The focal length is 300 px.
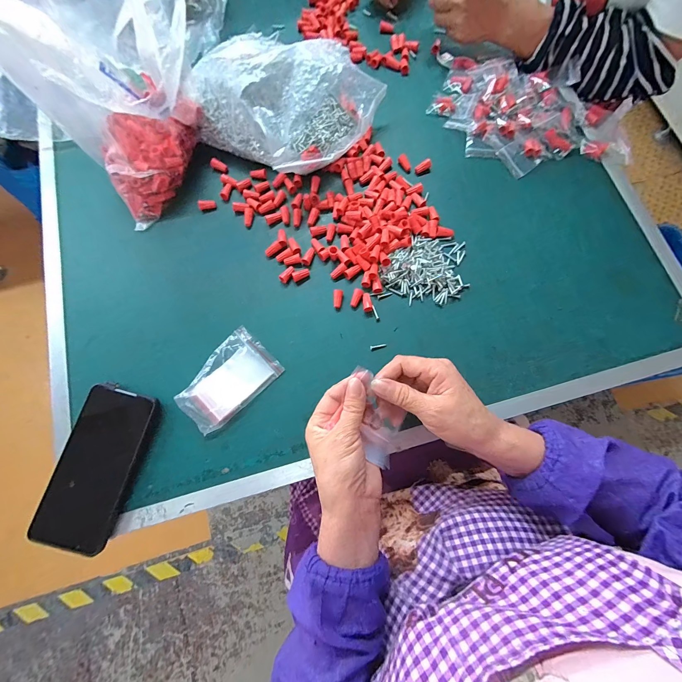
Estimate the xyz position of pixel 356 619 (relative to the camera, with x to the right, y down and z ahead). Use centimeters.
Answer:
(1.3, 22.8, 24.9)

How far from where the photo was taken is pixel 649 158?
143.0 cm

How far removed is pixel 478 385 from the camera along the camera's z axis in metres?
0.363

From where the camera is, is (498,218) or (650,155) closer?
(498,218)

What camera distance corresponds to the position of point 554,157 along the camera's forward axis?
434 millimetres

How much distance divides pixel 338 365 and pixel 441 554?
21.2 cm

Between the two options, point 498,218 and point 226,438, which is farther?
point 498,218

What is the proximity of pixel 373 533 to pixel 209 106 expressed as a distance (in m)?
0.531

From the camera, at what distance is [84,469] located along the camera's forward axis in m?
0.331

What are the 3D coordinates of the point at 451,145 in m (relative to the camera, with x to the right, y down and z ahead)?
(0.163, -0.287, 0.447)

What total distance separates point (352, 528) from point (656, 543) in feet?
0.824

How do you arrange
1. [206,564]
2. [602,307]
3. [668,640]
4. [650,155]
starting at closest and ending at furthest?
[668,640] → [602,307] → [206,564] → [650,155]

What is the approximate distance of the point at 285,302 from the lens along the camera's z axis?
0.394 meters

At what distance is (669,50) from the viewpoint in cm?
41.1

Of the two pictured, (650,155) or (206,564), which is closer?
(206,564)

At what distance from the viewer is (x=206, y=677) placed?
3.271 feet

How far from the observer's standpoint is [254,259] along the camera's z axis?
40.8 centimetres

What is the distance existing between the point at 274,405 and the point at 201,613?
45.70 inches

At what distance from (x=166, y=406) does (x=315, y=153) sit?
37.1 cm

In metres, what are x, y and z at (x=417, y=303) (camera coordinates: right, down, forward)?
(0.097, -0.047, 0.384)

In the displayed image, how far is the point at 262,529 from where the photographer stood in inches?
42.63

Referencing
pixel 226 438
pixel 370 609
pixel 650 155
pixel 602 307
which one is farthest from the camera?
pixel 650 155

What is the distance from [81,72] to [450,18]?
49.3 centimetres
